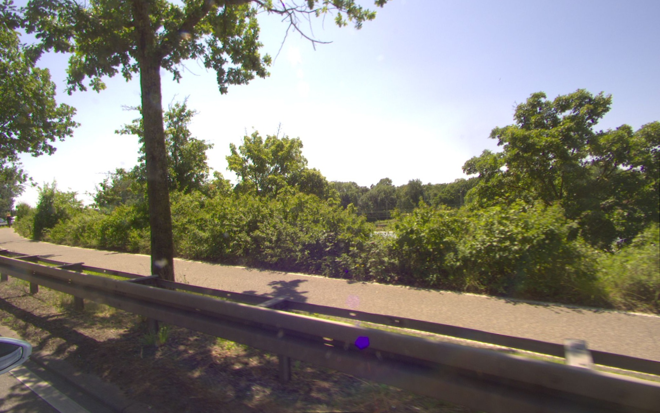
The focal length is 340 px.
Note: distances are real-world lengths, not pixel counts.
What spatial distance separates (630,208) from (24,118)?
1900 centimetres

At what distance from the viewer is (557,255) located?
505 centimetres

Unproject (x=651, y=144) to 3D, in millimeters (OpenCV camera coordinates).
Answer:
(8503, -1732, 8945)

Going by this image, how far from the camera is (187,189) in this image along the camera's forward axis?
14651 mm

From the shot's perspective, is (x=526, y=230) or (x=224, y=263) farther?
(x=224, y=263)

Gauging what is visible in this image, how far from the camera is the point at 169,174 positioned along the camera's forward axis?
4.97 metres

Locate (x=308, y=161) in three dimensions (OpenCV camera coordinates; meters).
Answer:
(-0.78, -1.79, 12.30)

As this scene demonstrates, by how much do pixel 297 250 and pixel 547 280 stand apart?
4611mm

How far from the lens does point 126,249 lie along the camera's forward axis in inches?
466

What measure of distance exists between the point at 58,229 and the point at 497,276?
20.2m

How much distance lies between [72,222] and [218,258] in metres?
12.7

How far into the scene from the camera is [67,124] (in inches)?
527

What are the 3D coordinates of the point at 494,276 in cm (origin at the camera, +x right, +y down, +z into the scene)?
(265, 98, 544)

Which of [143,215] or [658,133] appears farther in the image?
[143,215]

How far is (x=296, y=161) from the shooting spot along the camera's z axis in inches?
486

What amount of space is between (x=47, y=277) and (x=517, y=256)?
667 centimetres

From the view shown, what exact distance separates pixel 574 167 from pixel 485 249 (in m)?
5.75

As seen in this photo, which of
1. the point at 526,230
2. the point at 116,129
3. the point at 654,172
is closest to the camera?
the point at 526,230

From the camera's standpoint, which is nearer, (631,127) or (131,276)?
(131,276)

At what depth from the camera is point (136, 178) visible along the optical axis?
568 inches

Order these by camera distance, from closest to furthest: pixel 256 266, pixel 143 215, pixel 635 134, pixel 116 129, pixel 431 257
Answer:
pixel 431 257, pixel 256 266, pixel 635 134, pixel 143 215, pixel 116 129

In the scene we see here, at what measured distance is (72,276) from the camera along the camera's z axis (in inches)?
160

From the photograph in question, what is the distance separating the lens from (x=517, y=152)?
9.29 metres
